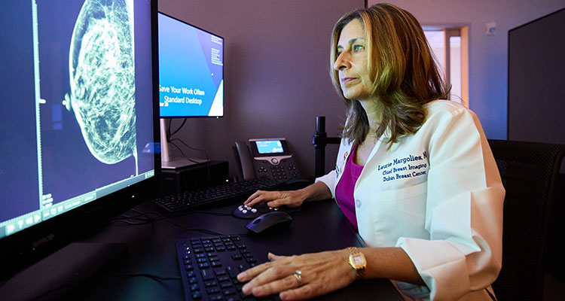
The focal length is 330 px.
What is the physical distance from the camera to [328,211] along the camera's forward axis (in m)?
1.03

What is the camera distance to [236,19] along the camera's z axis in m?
1.69

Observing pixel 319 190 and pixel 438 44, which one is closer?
pixel 319 190

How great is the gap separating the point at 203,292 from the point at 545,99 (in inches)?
139

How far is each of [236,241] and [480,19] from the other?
404cm

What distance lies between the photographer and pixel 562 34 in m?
2.71

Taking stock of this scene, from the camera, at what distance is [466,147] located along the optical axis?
727mm

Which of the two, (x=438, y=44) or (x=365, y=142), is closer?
(x=365, y=142)

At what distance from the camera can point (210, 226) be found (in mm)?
838

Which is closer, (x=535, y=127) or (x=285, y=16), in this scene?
(x=285, y=16)

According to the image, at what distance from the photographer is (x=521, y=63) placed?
3.22 m

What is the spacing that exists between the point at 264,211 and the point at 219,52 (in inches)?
35.7

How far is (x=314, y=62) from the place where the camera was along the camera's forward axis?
1.73m

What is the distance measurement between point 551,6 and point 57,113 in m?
4.72

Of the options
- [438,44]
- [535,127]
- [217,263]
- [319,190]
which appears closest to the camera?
[217,263]

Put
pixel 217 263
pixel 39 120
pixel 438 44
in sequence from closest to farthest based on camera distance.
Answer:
pixel 39 120 < pixel 217 263 < pixel 438 44

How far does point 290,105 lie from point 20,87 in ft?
4.51

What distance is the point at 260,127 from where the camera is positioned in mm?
1746

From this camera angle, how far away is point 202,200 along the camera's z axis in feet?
3.32

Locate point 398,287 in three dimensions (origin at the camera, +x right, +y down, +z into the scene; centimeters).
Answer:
(26, 30, 74)

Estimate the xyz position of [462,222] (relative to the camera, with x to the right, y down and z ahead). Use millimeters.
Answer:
(355, 142, 655)

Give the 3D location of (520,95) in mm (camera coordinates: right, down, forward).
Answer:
(2329, -541, 3250)

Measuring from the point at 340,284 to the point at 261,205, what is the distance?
52 cm
